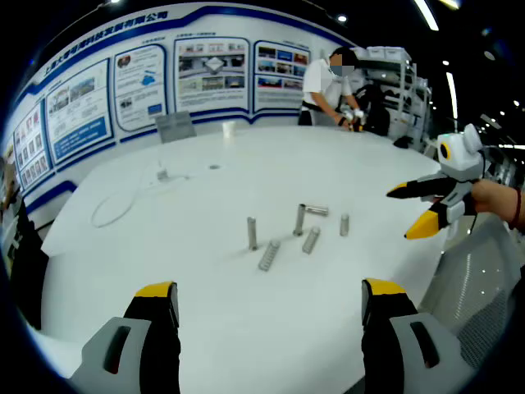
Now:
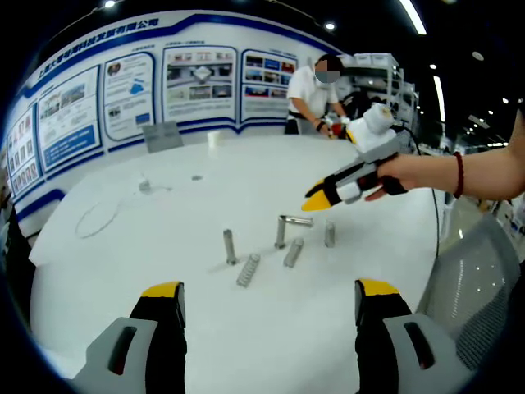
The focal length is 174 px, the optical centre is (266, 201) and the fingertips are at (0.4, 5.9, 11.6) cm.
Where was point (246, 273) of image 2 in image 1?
[266, 258]
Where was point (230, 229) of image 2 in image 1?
[251, 217]
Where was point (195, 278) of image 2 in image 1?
[216, 264]
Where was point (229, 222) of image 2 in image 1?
[248, 210]
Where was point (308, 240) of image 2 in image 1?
[324, 228]
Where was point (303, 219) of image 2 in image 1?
[319, 208]
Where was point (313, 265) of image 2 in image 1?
[330, 252]
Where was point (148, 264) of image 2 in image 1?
[167, 252]
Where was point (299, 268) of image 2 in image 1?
[316, 255]
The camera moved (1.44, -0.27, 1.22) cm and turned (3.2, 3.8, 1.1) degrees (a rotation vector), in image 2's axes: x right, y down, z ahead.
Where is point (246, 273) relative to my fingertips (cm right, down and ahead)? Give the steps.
In image 1: (266, 258)
Lens distortion: too large to triangulate
Estimated depth ≈ 22.5 cm
Right of the camera ≈ -2.9 cm
Down from the camera ≈ 9.9 cm
From the fingertips = (right, down, depth) − fingertips = (-2.9, 9.9, 22.5) − (0.4, 5.9, 11.6) = (-3.3, 4.0, 10.9) cm
If I closed now, would that point be between the fingertips? no
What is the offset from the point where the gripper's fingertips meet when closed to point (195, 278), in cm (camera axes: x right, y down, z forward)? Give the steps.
In image 1: (216, 264)
Lens distortion: too large to triangulate
Estimated depth ≈ 21.2 cm
Right of the camera ≈ -10.0 cm
Down from the camera ≈ 10.8 cm
From the fingertips = (right, down, depth) − fingertips = (-10.0, 10.8, 21.2) − (0.4, 5.9, 11.6) = (-10.4, 4.9, 9.6) cm
If I closed now, would that point be between the fingertips? no
